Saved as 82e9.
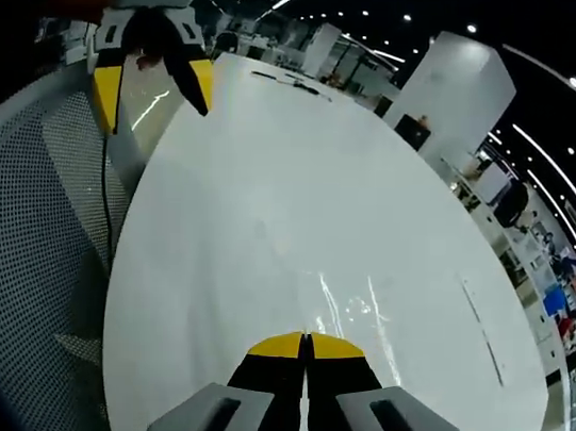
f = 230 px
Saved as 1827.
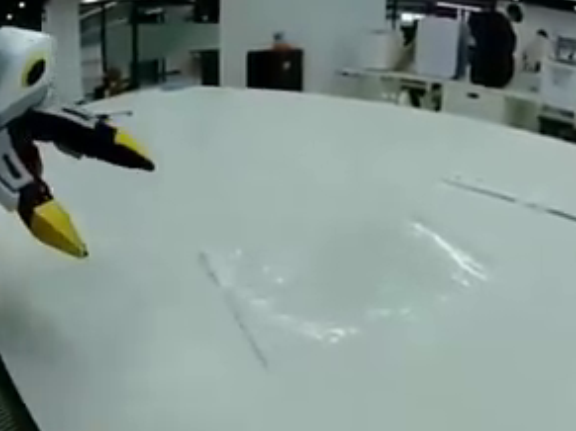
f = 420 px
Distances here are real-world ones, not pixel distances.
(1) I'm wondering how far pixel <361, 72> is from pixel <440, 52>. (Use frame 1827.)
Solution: It comes to 51.9cm.
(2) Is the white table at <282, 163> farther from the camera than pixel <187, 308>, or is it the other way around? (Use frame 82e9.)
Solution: The white table at <282, 163> is more distant.
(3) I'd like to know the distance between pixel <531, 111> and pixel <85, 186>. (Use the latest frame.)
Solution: I get 229.9cm.
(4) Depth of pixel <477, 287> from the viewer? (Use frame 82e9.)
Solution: Looks like 35.9cm.
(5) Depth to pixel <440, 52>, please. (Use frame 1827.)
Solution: I'd say 212.7cm.
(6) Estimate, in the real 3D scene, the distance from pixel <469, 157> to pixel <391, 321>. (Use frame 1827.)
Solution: It comes to 42.8cm.
